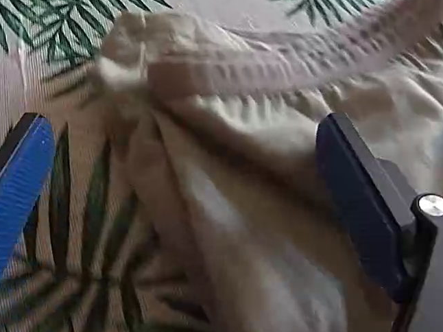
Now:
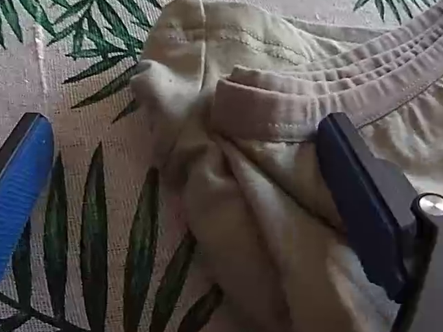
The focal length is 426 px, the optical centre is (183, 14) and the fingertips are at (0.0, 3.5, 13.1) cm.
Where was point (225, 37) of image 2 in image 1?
[160, 38]
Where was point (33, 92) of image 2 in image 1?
[17, 89]
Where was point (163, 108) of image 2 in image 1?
[110, 92]
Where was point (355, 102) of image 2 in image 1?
[280, 85]
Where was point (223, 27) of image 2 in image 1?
[159, 30]
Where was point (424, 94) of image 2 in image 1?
[348, 79]
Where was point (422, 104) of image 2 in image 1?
[344, 86]
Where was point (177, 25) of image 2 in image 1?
[124, 31]
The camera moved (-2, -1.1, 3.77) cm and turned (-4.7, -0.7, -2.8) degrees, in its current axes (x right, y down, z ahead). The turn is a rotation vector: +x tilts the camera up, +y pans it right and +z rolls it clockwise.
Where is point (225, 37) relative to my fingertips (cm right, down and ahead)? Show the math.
Same point in image 1: (160, 38)
Lens distortion: small
With the camera's turn undone = (160, 38) rotated by (4.7, 0.7, 2.8) degrees = (165, 2)
Shift in x = 165 − 225 = -60 px
Pixels from centre = 165 − 183 = -18 px
Depth = (focal length × move right − pixels from centre × move ahead) ÷ shift = (426 × (-2) − (-18) × 3.77) ÷ (-60) = (-852 − (-67.86)) ÷ (-60) = -784.14 ÷ (-60) = 13.1 cm
Right of the camera = (x − centre x) × depth ÷ focal length = (225 − 183) × 13.1 ÷ 426 = 1.3 cm
Down from the camera = (y − centre y) × depth ÷ focal length = (37 − 14) × 13.1 ÷ 426 = 0.7 cm
Offset = (right, down, depth) − fingertips = (1.3, 0.7, 13.1) − (0.0, 3.5, 13.1) = (1.3, -2.8, 0.0) cm
Between the fingers? no
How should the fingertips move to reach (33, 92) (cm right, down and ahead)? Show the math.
Same point in image 1: (17, 89)
Lens distortion: large, but it mostly cancels out here
With the camera's turn undone = (17, 89) rotated by (4.7, 0.7, 2.8) degrees = (22, 45)
Shift in y = 45 − 92 = -47 px
Pixels from centre = 45 − 14 = 31 px
Depth = (focal length × move down − pixels from centre × move ahead) ÷ shift = (426 × (-1.1) − 31 × 3.77) ÷ (-47) = (-468.6 − 116.87) ÷ (-47) = -585.47 ÷ (-47) = 12.5 cm
Right of the camera ≈ -4.7 cm
Down from the camera ≈ 2.4 cm
Offset = (right, down, depth) − fingertips = (-4.7, 2.4, 12.5) − (0.0, 3.5, 13.1) = (-4.7, -1.1, -0.6) cm
Between the fingers? maybe
